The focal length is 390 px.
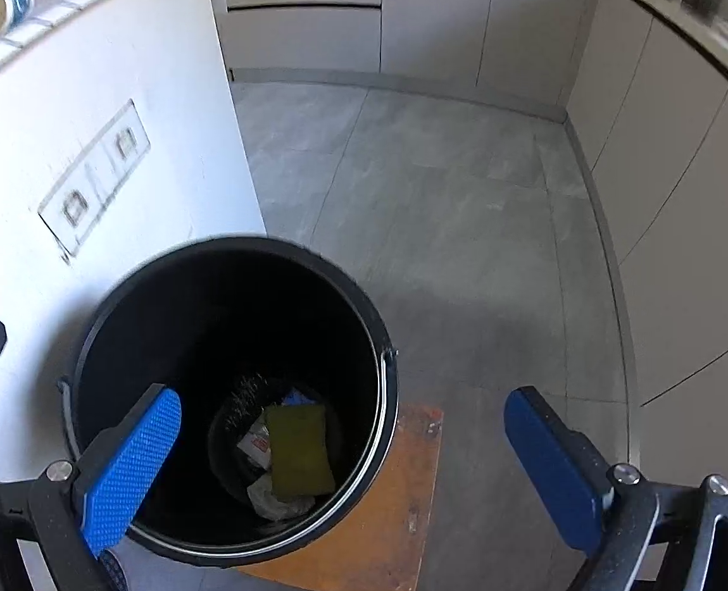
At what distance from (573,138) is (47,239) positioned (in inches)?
69.59

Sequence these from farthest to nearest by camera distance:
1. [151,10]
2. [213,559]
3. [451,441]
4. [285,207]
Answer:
1. [285,207]
2. [451,441]
3. [151,10]
4. [213,559]

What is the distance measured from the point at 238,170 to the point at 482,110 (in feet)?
4.239

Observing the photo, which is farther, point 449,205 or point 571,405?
point 449,205

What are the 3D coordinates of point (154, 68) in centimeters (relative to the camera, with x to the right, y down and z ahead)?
(-26.4, -28.9, 38.0)

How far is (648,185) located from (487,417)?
776 millimetres

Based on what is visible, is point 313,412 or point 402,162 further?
point 402,162

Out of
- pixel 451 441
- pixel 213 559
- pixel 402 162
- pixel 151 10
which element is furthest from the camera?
pixel 402 162

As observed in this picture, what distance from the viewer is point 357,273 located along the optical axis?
3.560ft

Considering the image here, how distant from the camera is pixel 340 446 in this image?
0.416 m

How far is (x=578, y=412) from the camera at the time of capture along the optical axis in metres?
0.876

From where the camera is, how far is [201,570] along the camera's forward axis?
66.7 cm

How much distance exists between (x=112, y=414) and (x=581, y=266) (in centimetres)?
125.7

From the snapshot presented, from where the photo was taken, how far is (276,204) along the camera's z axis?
4.007ft

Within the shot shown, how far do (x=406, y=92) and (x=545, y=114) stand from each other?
66.2 centimetres

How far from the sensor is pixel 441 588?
66.8 cm

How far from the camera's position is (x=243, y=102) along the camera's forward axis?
5.145ft

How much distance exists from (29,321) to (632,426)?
1.204 m

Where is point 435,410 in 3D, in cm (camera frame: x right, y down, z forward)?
(9.3, 14.7, 47.8)

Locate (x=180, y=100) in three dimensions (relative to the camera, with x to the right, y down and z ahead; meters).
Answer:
(-0.258, -0.276, 0.458)

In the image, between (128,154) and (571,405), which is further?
(571,405)

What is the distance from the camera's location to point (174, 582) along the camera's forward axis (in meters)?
0.640

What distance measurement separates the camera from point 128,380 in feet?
0.963
